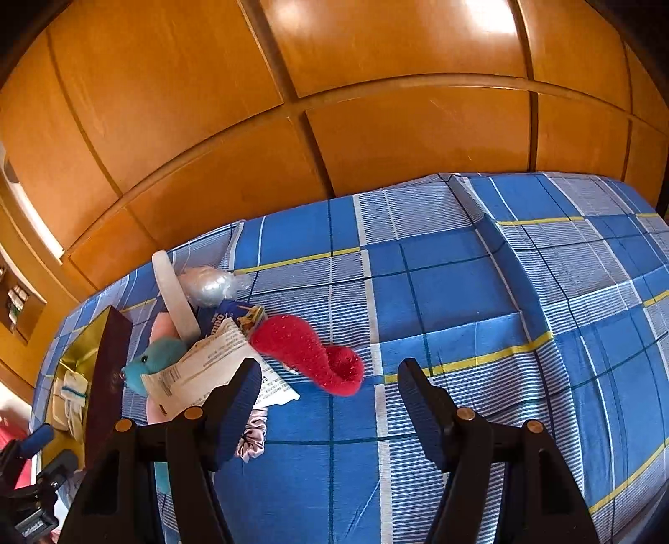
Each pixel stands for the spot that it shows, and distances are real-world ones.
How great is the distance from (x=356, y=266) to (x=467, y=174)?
0.235 meters

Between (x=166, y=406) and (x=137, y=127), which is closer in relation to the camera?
(x=166, y=406)

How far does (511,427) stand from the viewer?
0.210 feet

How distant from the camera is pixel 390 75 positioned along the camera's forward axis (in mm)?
241

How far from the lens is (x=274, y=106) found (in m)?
0.277

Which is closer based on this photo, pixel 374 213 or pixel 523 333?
pixel 523 333

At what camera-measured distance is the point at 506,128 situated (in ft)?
0.885

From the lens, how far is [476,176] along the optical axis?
0.976 ft

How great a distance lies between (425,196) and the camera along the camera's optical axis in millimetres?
300

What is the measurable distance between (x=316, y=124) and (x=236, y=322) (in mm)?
279

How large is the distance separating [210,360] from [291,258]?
162mm

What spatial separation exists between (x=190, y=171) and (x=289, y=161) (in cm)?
16.8

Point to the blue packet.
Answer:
(234, 318)

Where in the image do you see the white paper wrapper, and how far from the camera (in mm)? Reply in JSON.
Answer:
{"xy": [201, 368], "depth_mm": 168}

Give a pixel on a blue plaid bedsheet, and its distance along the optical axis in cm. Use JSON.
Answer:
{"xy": [481, 293], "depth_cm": 20.1}

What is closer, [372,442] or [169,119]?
[372,442]

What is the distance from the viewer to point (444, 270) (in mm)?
230

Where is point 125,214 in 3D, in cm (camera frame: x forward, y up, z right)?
(38.5, 16.0, -41.5)

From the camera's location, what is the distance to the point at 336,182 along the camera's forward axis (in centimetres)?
37.2

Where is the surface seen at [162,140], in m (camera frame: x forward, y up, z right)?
(0.291, 0.242, -0.266)
